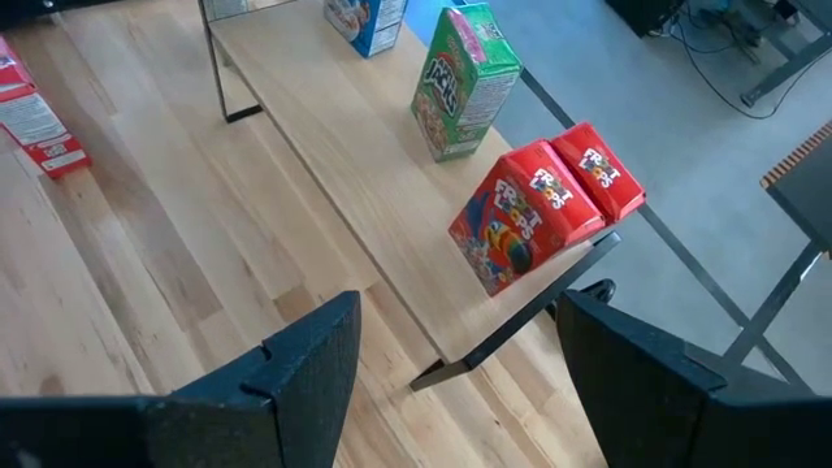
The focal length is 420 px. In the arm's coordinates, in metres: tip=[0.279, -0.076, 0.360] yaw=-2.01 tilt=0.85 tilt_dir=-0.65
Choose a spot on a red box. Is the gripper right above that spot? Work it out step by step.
Red box: pixel (529, 213)
Going straight down, the gripper lands at: (349, 410)
Gap right in the picture ~ 0.092 m
Gap up in the picture ~ 0.108 m
Picture right, in the arm's axes = (cos(yaw), sin(yaw)) = (cos(-2.01), sin(-2.01)) = (-0.425, -0.905)
Picture up, in the arm's axes = (-sin(yaw), cos(yaw)) = (0.905, -0.425)
Move = gap right * picture right + gap up * picture up = 0.092 * (-0.425, -0.905) + 0.108 * (0.905, -0.425) = (0.059, -0.129) m
Target = tip + move = (0.279, -0.076) + (0.059, -0.129) = (0.338, -0.205) m
Length of the move = sqrt(0.059**2 + (-0.129)**2) = 0.142 m
Lined up (within 0.02 m)? 0.142 >= 0.02, so no
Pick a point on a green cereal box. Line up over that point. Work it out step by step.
Green cereal box: pixel (472, 69)
Going straight down, the gripper lands at: (349, 410)
Gap right in the picture ~ 0.052 m
Gap up in the picture ~ 0.221 m
Picture right, in the arm's axes = (cos(yaw), sin(yaw)) = (cos(-2.01), sin(-2.01)) = (-0.425, -0.905)
Picture up, in the arm's axes = (-sin(yaw), cos(yaw)) = (0.905, -0.425)
Move = gap right * picture right + gap up * picture up = 0.052 * (-0.425, -0.905) + 0.221 * (0.905, -0.425) = (0.178, -0.141) m
Target = tip + move = (0.279, -0.076) + (0.178, -0.141) = (0.457, -0.217) m
Length of the move = sqrt(0.178**2 + (-0.141)**2) = 0.227 m
Lined up before moving (within 0.02 m)? 0.227 >= 0.02, so no
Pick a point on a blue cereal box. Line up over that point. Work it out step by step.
Blue cereal box: pixel (365, 20)
Going straight down, the gripper lands at: (349, 410)
Gap right in the picture ~ -0.029 m (measured parallel to the ground, though from here the point appears right of the landing spot)
Gap up in the picture ~ 0.340 m
Picture right, in the arm's axes = (cos(yaw), sin(yaw)) = (cos(-2.01), sin(-2.01)) = (-0.425, -0.905)
Picture up, in the arm's axes = (-sin(yaw), cos(yaw)) = (0.905, -0.425)
Move = gap right * picture right + gap up * picture up = -0.029 * (-0.425, -0.905) + 0.340 * (0.905, -0.425) = (0.320, -0.118) m
Target = tip + move = (0.279, -0.076) + (0.320, -0.118) = (0.599, -0.194) m
Length of the move = sqrt(0.320**2 + (-0.118)**2) = 0.341 m
Lined up before moving (within 0.02 m)? 0.341 >= 0.02, so no
